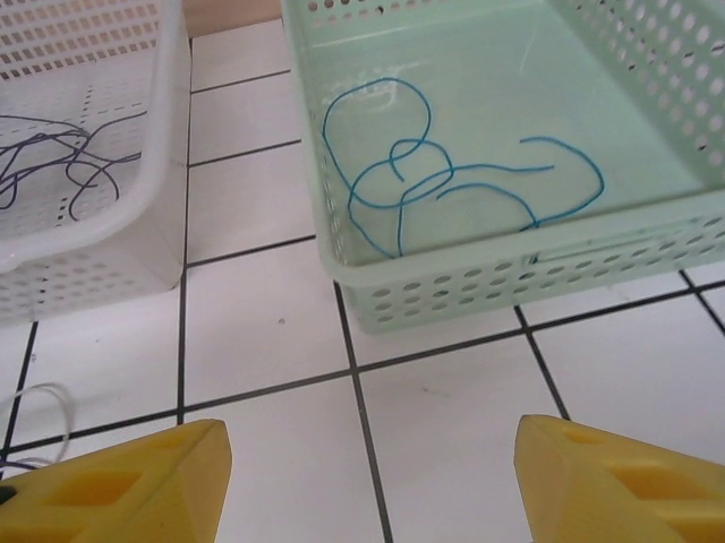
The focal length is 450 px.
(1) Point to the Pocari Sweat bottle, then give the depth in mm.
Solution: The camera can't see the Pocari Sweat bottle from here.
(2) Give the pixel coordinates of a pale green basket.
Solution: x=510, y=277
